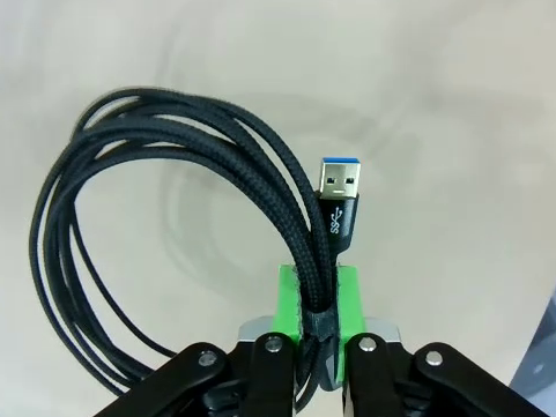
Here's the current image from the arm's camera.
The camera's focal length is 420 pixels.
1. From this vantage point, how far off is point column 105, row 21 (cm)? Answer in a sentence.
From the viewpoint of this photo, point column 105, row 21 is 22.1 centimetres away.
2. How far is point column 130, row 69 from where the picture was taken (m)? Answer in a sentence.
Point column 130, row 69 lies at roughly 0.234 metres from the camera.
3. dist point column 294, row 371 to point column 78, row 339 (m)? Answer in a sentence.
Going straight from point column 294, row 371 to point column 78, row 339 covers 0.127 metres.
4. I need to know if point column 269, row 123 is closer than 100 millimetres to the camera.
Nope.
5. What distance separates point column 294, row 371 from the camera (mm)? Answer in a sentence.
Point column 294, row 371 sits 95 millimetres from the camera.
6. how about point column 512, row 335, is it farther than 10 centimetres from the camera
Yep.
